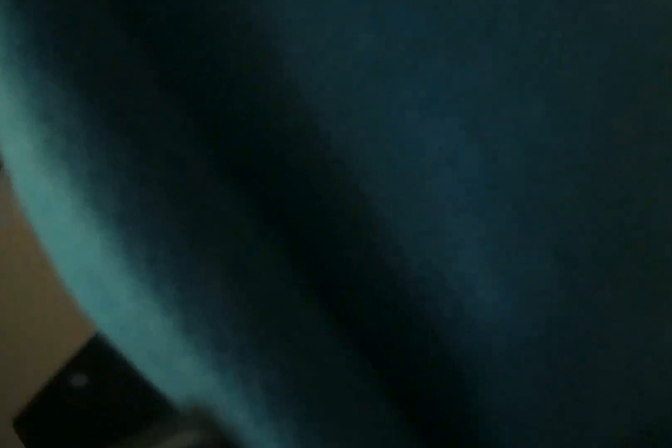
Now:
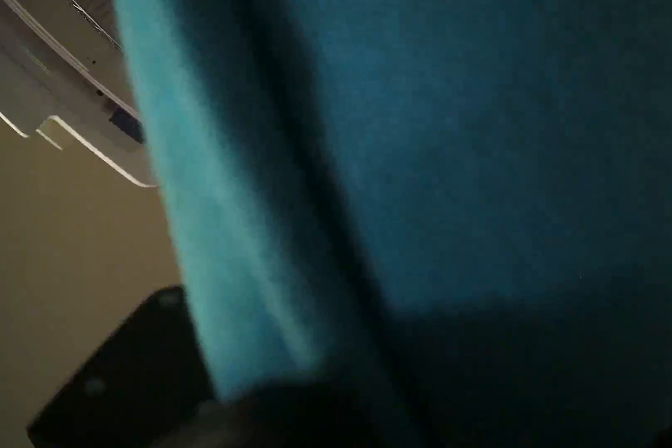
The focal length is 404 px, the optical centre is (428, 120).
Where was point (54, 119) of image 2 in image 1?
out of view
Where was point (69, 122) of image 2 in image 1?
out of view
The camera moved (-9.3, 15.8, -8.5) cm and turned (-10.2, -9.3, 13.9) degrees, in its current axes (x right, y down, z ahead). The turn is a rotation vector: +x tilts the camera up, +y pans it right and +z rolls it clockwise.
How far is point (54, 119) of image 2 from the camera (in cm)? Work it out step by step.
In image 1: out of view, so can't triangulate
Estimated depth ~ 70.8 cm
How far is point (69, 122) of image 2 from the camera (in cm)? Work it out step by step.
In image 1: out of view, so can't triangulate
Estimated depth ~ 73.4 cm
